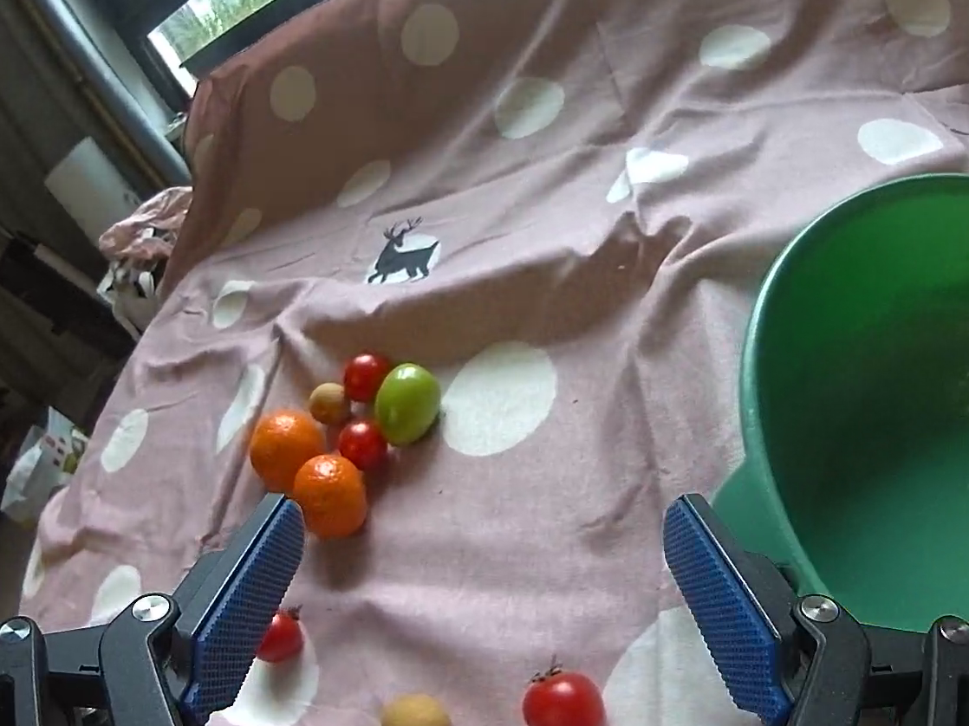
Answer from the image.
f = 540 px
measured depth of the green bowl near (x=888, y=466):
16.8 centimetres.
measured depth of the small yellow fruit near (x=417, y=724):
16.5 centimetres.
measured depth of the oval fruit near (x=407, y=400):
28.1 centimetres.
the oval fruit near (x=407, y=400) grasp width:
4.0 centimetres.
